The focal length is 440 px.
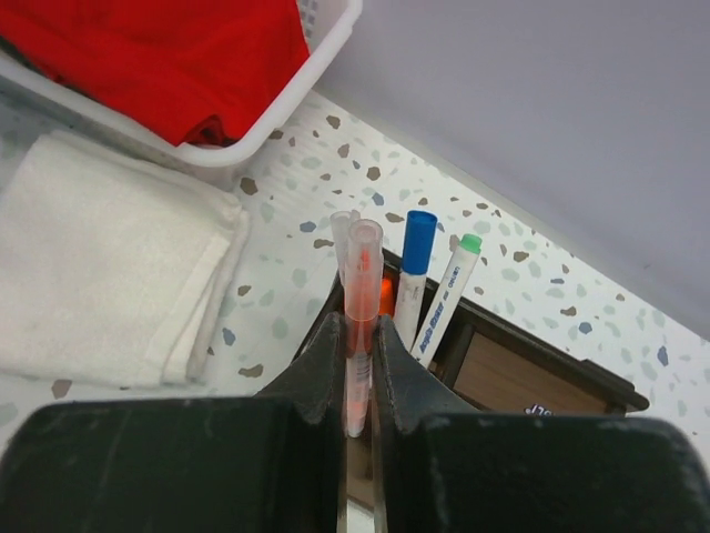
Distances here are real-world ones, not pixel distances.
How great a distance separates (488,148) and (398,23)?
154mm

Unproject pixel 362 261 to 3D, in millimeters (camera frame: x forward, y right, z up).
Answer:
(108, 0, 3)

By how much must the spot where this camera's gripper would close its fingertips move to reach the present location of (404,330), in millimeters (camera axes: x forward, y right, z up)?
(98, 24, -14)

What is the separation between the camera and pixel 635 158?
1.286 ft

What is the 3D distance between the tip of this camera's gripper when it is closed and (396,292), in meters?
0.11

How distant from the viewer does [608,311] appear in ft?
1.49

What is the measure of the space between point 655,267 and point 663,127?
0.559 ft

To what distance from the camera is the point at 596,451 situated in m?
0.03

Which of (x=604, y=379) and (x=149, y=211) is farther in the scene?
(x=149, y=211)

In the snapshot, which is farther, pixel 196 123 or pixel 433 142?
pixel 433 142

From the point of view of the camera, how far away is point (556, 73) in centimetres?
37.4

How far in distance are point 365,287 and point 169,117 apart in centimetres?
24.8

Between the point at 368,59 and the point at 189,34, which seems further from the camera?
the point at 368,59

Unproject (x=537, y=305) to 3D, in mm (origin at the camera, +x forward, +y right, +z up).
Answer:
(438, 175, -33)

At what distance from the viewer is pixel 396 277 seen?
25.2 cm

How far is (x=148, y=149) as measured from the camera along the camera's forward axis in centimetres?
34.6

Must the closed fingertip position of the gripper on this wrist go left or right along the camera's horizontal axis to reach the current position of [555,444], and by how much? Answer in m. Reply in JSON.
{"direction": "right", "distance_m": 0.016}

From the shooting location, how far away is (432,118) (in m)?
0.48

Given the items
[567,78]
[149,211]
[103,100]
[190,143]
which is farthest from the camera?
[567,78]

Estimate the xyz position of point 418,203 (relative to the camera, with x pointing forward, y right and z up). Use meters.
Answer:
(0.459, 0.058, 0.073)

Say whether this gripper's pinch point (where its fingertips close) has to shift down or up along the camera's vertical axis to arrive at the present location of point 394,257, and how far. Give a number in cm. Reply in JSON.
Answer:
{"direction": "up", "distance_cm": 2.7}

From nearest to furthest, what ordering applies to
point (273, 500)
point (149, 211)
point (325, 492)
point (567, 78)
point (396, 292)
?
point (273, 500) < point (325, 492) < point (396, 292) < point (149, 211) < point (567, 78)

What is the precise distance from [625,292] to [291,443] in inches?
20.34

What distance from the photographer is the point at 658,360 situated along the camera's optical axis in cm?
44.2

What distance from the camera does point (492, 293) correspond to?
1.417 ft

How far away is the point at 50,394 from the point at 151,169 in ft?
0.62

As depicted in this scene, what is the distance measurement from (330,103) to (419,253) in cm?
32.8
